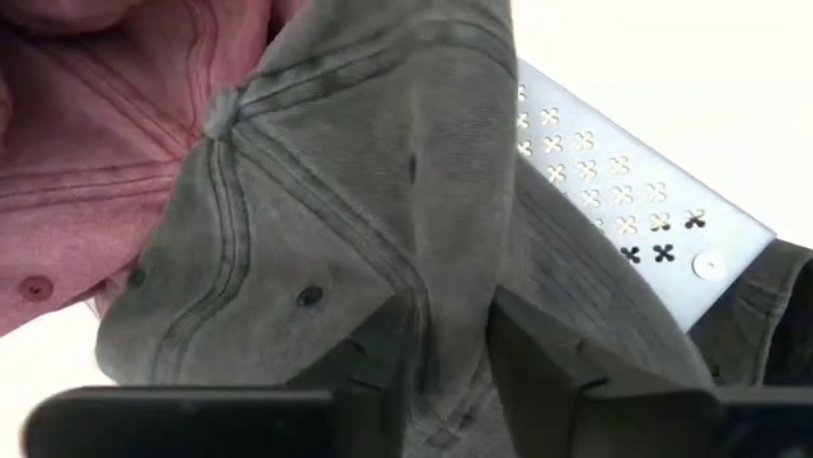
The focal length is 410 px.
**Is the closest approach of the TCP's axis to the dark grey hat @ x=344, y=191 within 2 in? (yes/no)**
Yes

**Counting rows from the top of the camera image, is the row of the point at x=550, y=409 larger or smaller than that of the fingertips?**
Larger

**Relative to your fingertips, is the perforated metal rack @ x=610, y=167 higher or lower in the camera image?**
Higher

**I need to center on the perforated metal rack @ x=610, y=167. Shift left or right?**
Right

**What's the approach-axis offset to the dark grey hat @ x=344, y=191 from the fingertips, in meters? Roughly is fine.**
About 0.02 m

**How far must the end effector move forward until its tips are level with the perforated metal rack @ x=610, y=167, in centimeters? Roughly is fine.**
About 6 cm

